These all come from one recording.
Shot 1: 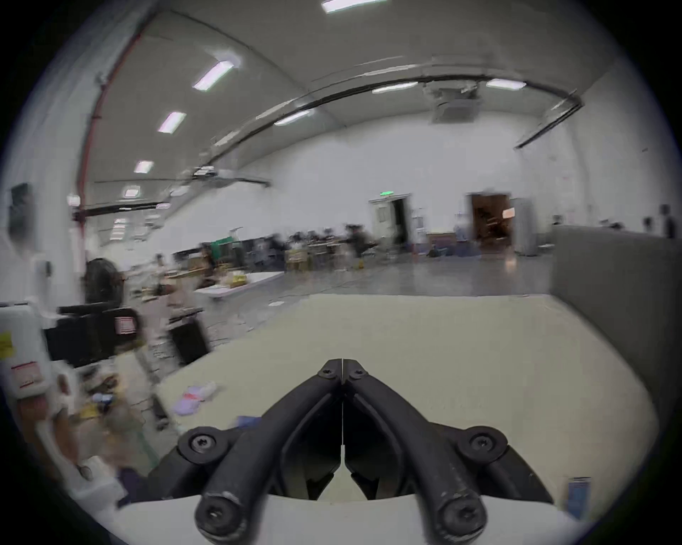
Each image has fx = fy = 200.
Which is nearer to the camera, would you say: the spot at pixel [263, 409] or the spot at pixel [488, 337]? The spot at pixel [263, 409] is nearer the lens.
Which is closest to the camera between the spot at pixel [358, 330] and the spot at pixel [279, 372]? The spot at pixel [279, 372], by the look of it.
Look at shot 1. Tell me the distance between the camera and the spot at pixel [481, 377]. Roughly 20.8 inches from the viewpoint.
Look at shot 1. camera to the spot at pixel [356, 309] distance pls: Roughly 52.7 inches.
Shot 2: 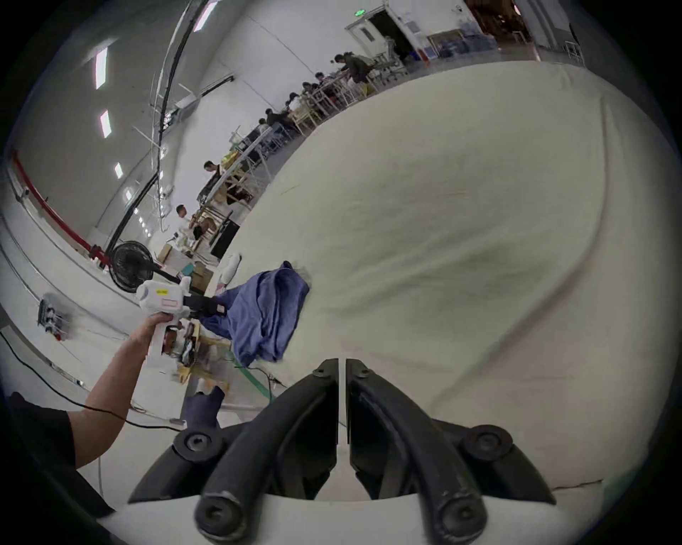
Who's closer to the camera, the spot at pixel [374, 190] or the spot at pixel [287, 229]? The spot at pixel [374, 190] is closer.
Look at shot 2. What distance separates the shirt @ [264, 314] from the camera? Depth: 14.9 inches.
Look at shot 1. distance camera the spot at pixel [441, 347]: Its depth is about 30.0 inches.
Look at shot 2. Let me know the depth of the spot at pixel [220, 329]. Looks like 18.0 inches.
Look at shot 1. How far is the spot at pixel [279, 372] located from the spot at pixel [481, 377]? 30.4 inches
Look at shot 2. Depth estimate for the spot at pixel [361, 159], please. The spot at pixel [361, 159] sits about 20.9 inches away.
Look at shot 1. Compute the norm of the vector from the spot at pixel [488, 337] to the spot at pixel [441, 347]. It's about 9.8 inches.
